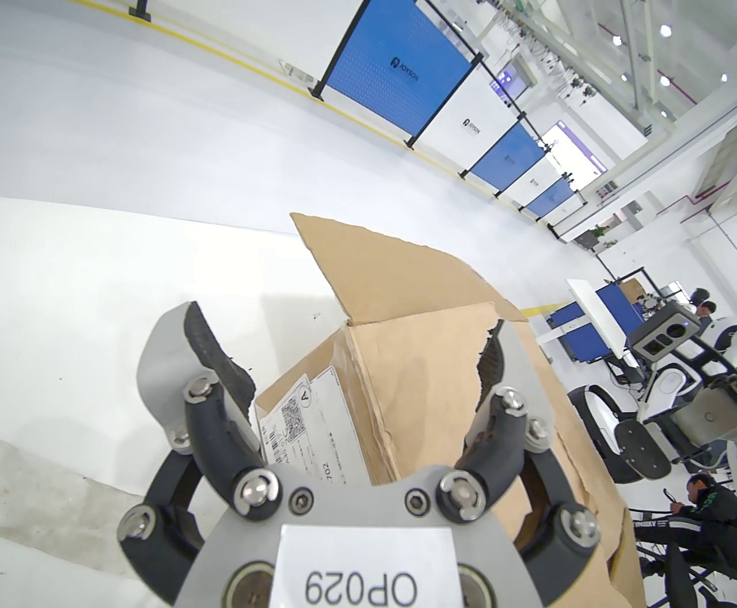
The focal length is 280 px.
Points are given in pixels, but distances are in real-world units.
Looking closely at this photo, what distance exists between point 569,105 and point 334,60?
639.1 cm

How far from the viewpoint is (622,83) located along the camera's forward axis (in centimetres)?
474.3

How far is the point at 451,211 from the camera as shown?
10.117 ft

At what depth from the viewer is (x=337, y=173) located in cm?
202.3

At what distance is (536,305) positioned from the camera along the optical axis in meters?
3.178

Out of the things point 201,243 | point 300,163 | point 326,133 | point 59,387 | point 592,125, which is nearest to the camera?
point 59,387

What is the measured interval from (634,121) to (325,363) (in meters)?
8.038

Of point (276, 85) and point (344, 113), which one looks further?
point (344, 113)

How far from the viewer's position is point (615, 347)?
168.7 centimetres

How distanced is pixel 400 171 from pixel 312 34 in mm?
1336

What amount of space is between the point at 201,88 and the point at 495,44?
7.095 m

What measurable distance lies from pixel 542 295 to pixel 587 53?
5.592 metres

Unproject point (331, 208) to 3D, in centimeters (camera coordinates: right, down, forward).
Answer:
(-17.0, -65.1, 175.0)

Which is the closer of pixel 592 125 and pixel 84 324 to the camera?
pixel 84 324

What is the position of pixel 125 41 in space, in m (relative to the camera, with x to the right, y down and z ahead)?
(-1.351, -1.561, 1.405)

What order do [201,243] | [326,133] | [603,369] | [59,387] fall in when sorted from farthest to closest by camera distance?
[603,369] → [326,133] → [201,243] → [59,387]

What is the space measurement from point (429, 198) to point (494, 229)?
57.54 inches

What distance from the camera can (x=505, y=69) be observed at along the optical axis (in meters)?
5.795

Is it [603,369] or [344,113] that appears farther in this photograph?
[603,369]

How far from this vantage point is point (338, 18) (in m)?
2.042

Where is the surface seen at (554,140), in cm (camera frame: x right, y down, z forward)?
(451.5, -392.2, 604.6)

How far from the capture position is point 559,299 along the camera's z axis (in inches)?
153.54

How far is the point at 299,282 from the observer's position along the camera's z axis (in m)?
0.373
